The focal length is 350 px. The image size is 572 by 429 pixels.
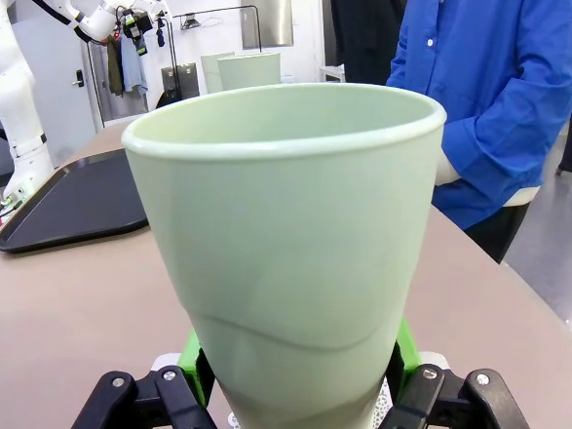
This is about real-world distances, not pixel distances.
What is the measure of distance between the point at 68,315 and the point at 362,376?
258 mm

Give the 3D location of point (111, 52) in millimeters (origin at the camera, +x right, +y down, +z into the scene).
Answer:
(-1931, -1796, 3301)

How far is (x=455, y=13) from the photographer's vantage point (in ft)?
1.59

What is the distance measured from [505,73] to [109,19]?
3.475 feet

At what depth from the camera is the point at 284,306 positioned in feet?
0.23

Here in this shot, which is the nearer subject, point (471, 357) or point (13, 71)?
point (471, 357)

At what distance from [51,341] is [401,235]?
27.2 centimetres

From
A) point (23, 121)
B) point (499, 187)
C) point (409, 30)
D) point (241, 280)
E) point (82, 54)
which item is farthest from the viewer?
point (82, 54)

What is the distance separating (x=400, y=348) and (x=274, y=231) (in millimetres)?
73

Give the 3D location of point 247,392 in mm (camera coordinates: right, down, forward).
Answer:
(-12, 53, 96)

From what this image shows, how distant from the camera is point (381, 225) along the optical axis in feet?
0.21

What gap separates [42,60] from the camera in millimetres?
3245

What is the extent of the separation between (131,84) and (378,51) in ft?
8.82

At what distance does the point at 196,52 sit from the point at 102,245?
152.99 inches

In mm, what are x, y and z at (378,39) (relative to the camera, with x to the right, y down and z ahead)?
(560, -1080, 1945)

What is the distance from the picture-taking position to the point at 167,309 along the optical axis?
251 mm

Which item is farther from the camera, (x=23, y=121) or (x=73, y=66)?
(x=73, y=66)

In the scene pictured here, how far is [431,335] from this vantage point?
20.6cm

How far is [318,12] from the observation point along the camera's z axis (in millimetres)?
3753

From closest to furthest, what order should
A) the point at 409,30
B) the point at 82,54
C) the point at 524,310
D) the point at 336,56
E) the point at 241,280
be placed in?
the point at 241,280
the point at 524,310
the point at 409,30
the point at 82,54
the point at 336,56

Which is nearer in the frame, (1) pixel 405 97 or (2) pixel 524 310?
(1) pixel 405 97

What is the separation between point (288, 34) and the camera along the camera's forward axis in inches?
149.78

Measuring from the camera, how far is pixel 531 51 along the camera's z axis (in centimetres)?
38.2
